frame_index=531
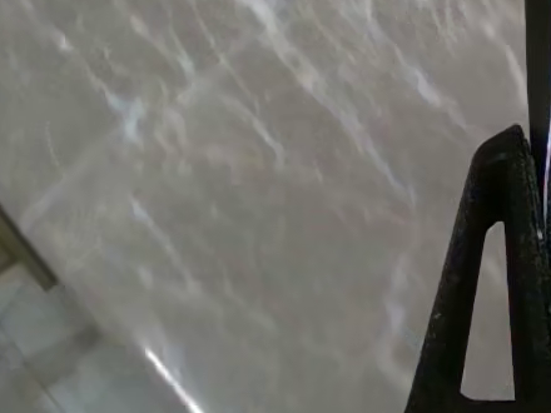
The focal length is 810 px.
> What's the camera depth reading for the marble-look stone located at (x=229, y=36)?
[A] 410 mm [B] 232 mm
[B]
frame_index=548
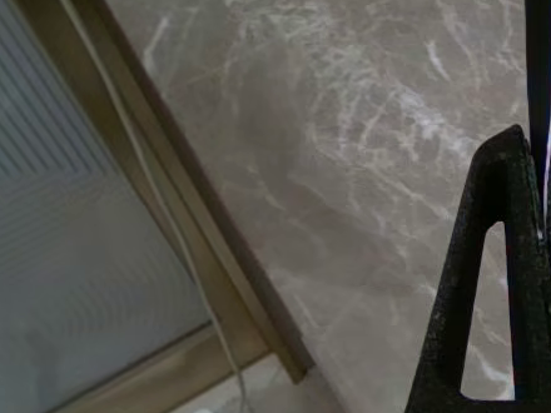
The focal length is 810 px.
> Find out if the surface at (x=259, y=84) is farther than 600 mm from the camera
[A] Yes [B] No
[B]
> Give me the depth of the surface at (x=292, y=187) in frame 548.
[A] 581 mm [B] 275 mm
[B]
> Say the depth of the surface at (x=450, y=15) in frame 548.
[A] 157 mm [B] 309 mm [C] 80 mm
[B]
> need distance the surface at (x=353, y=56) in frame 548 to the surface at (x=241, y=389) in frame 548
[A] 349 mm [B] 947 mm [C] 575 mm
[B]
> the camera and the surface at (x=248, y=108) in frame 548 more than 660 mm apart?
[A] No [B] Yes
[A]
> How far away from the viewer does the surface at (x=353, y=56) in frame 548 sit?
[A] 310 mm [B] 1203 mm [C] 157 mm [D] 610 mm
[A]
